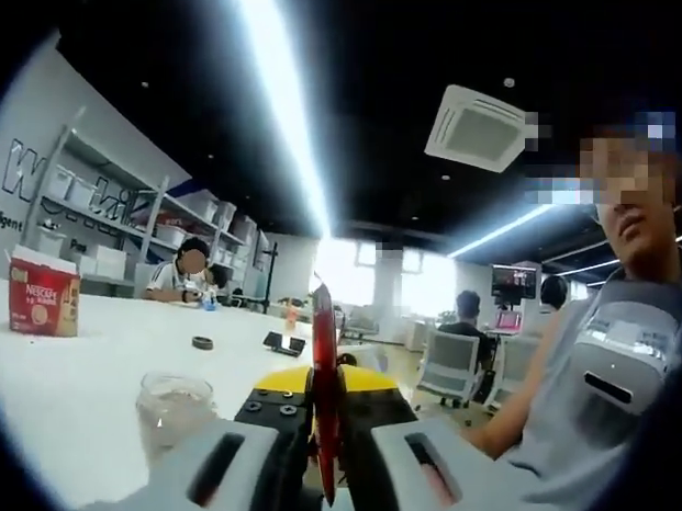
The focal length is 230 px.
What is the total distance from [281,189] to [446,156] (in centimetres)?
276.3

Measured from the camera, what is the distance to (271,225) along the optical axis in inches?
225.58

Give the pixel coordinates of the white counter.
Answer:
(77,367)

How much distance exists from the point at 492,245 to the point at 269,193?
4821 millimetres

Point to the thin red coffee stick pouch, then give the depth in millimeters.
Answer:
[323, 356], 97 millimeters

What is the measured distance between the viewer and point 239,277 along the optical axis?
15.494ft

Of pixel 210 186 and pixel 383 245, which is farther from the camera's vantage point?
pixel 383 245

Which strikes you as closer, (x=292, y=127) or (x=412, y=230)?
(x=292, y=127)

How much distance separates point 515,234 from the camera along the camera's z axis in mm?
3692

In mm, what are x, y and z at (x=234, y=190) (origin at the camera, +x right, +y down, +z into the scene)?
(-1977, -1231, 3886)

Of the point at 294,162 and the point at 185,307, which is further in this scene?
the point at 294,162

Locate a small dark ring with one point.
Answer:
(203,343)

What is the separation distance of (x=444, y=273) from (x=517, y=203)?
2763mm

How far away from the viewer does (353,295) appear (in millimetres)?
5515

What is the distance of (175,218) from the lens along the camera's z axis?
2.974 m

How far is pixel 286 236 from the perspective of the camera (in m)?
5.995

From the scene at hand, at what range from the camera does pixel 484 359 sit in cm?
144.0

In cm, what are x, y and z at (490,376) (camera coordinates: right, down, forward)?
(151.7, 120.0, 172.9)

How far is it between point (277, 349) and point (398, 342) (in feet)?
15.567

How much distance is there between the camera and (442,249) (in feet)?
17.287
